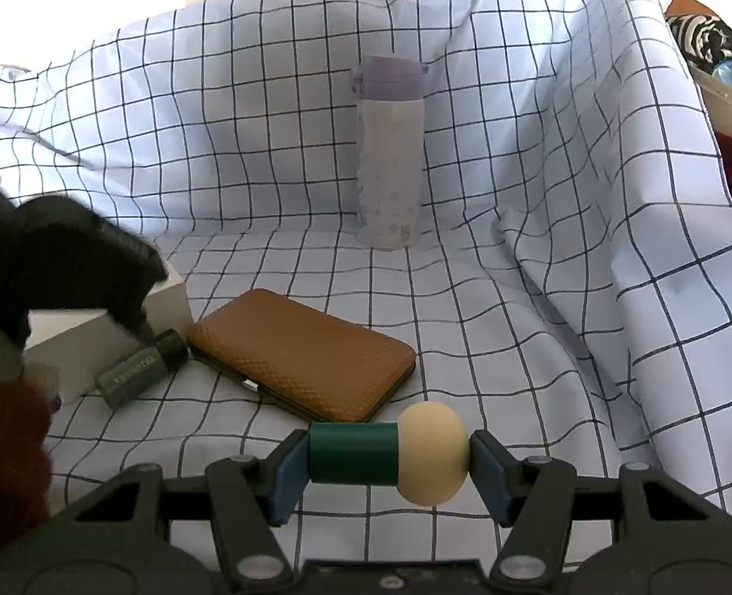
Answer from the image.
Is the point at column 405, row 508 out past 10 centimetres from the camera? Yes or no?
yes
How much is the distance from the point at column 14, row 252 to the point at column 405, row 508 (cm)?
approximately 20.5 centimetres
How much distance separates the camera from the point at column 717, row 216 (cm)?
approximately 17.5 centimetres
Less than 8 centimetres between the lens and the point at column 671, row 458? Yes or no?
no
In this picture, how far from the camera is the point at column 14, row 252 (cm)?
approximately 12.2 centimetres
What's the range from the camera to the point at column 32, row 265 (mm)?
approximately 132 millimetres
